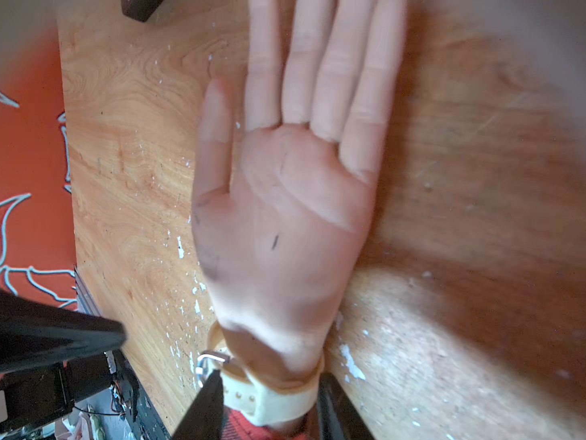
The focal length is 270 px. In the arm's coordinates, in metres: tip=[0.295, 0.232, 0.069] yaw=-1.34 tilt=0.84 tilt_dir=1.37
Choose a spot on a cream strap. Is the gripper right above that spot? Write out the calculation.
Cream strap: at (267, 405)
Going straight down, the gripper lands at: (316, 359)
Error right in the picture: about -0.010 m
Error up in the picture: about -0.015 m
Picture right, in the arm's axes = (cos(yaw), sin(yaw)) = (cos(-1.34), sin(-1.34)) = (0.229, -0.973)
Picture up, in the arm's axes = (-sin(yaw), cos(yaw)) = (0.973, 0.229)
Move = error right * picture right + error up * picture up = -0.010 * (0.229, -0.973) + (-0.015) * (0.973, 0.229) = (-0.017, 0.006) m
Target = tip + move = (0.295, 0.232) + (-0.017, 0.006) = (0.278, 0.238) m
Length of the move = sqrt((-0.017)^2 + 0.006^2) = 0.018 m
Lined up (within 0.02 m)? 0.018 < 0.02, so yes
